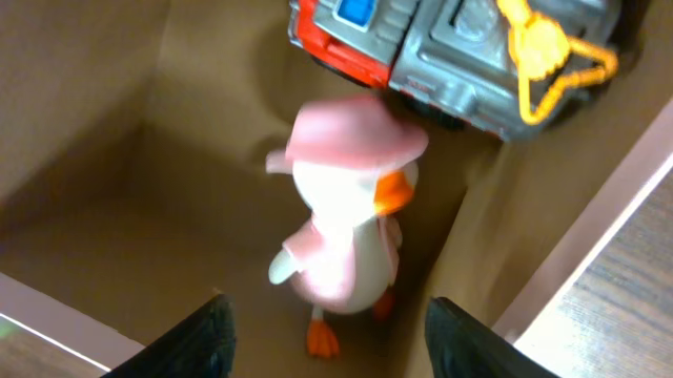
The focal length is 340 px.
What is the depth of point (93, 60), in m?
0.15
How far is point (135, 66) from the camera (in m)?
0.17
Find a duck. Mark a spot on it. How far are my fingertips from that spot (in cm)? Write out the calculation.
Where the fingertips would meet: at (332, 312), depth ≈ 9.5 cm
Duck: at (351, 152), depth ≈ 13.1 cm
Ahead = object depth - fingertip depth = 13.1 - 9.5 = 3.6 cm
Right of the fingertips ≈ 0.7 cm
Down from the fingertips ≈ -4.8 cm
Distance = sqrt(ahead^2 + right^2 + down^2) = sqrt(3.6^2 + 0.7^2 + (-4.8)^2) = 6.0 cm
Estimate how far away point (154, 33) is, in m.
0.18
